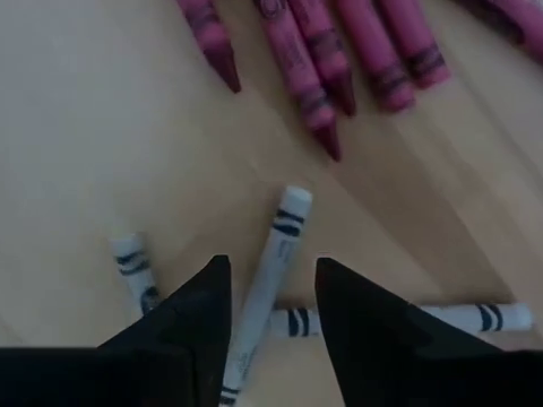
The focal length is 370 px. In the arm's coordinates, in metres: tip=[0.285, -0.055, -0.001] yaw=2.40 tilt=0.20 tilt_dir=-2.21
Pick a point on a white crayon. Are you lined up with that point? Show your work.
White crayon: at (268, 271)
Spot straight below the gripper: (278, 261)
Offset right in the image ≈ -0.003 m
Offset up in the image ≈ -0.004 m
Image right, in the arm's axes = (cos(yaw), sin(yaw)) = (cos(2.40), sin(2.40)) = (-0.737, 0.675)
Image up, in the arm's axes = (-sin(yaw), cos(yaw)) = (-0.675, -0.737)
Move = offset right · image right + offset up · image up = -0.003 · (-0.737, 0.675) + (-0.004) · (-0.675, -0.737) = (0.005, 0.001) m
Target = tip + move = (0.285, -0.055) + (0.005, 0.001) = (0.290, -0.054) m
Distance to move = √(0.005² + 0.001²) = 0.005 m
Lined up (within 0.02 m)? 0.005 < 0.02, so yes
